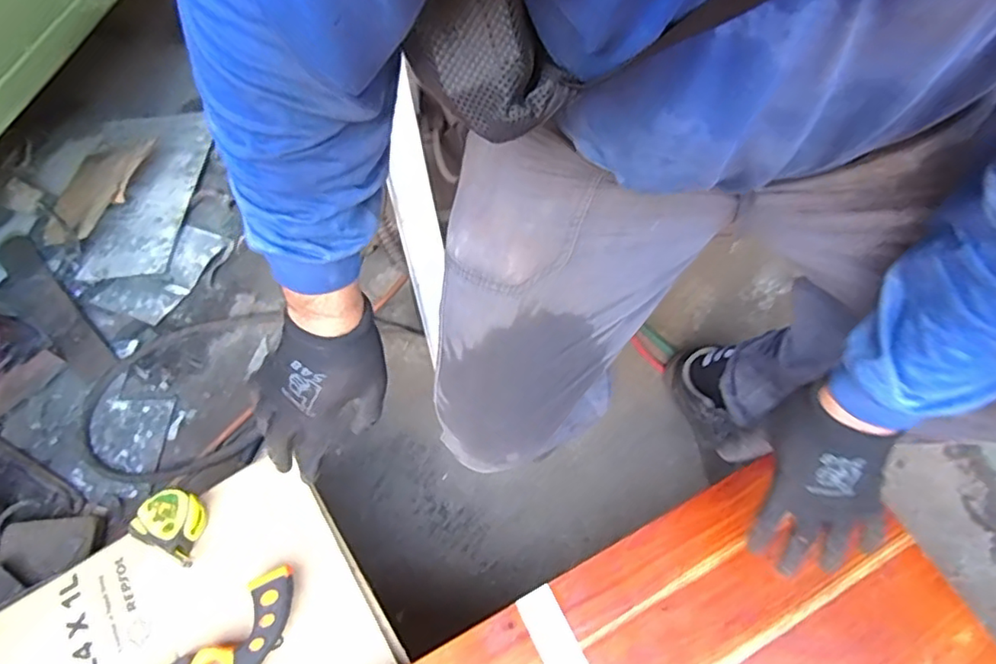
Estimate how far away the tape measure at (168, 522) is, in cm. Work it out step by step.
Edge pixels: (141, 503), (200, 537)
Physical size: about 7.6 cm
Size in pixels = sqrt((200 - 141)^2 + (537 - 503)^2) = 68 px
Focal length: about 600 px
Depth = focal length * physical size / size in pixels = 600 * 7.6 / 68 = 67.1 cm
